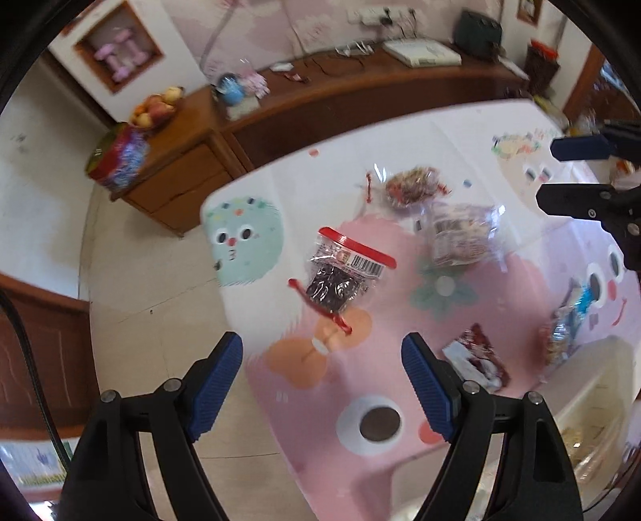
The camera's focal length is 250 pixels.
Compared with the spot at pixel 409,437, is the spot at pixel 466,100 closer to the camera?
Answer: nope
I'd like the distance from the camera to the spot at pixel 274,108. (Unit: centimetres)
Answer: 77.4 cm
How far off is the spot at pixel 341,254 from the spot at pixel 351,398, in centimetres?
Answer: 14.4 cm
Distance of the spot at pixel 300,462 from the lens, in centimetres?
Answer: 20.1 cm
